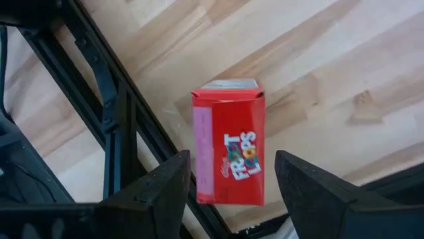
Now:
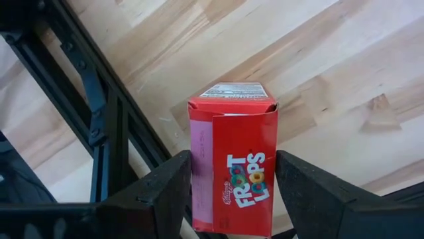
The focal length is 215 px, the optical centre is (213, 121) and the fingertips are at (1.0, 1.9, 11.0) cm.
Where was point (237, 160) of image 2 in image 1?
[232, 139]
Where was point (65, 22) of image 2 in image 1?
[79, 20]
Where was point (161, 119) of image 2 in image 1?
[166, 111]
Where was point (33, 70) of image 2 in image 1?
[48, 64]
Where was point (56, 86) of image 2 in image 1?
[69, 79]
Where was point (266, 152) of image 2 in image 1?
[256, 131]
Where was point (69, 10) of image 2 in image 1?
[83, 10]
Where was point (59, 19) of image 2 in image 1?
[75, 17]
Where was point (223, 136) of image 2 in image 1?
[220, 119]
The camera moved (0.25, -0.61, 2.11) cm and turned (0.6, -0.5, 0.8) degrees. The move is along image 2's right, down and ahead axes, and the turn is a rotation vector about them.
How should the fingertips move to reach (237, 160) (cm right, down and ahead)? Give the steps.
In image 1: (232, 139)
Lens distortion: small
With the camera's turn undone = (232, 139) rotated by (-0.6, 0.5, -0.8) degrees = (234, 141)
Parallax in y = 141 - 160 = -19 px
Pixels from centre = 141 - 121 = 20 px
Depth = (focal length × move down - pixels from centre × move ahead) / parallax = (215 × (-0.61) - 20 × 2.11) / (-19) = (-131.15 - 42.2) / (-19) = -173.35 / (-19) = 9.1 cm
Right of the camera = (x - centre x) × depth / focal length = (237 - 213) × 9.1 / 215 = 1.0 cm
Down from the camera = (y - centre y) × depth / focal length = (160 - 121) × 9.1 / 215 = 1.7 cm
Offset = (right, down, depth) - fingertips = (1.0, 1.7, 9.1) - (1.0, 1.9, 11.0) = (0.0, -0.2, -1.9) cm
Is that point where the fingertips would close? yes
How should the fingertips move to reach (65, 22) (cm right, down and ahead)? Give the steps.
In image 1: (79, 20)
Lens distortion: small
With the camera's turn undone = (79, 20) rotated by (-0.6, 0.5, -0.8) degrees = (81, 25)
Parallax in x = 81 - 65 = 16 px
Pixels from centre = 81 - 213 = -132 px
Depth = (focal length × move right - pixels from centre × move ahead) / parallax = (215 × 0.25 - (-132) × 2.11) / 16 = (53.75 - (-278.52)) / 16 = 332.27 / 16 = 20.8 cm
Right of the camera ≈ -14.6 cm
Down from the camera ≈ -9.7 cm
Offset = (right, down, depth) - fingertips = (-14.6, -9.7, 20.8) - (1.0, 1.9, 11.0) = (-15.6, -11.6, 9.8) cm
Is that point where the fingertips would close? no
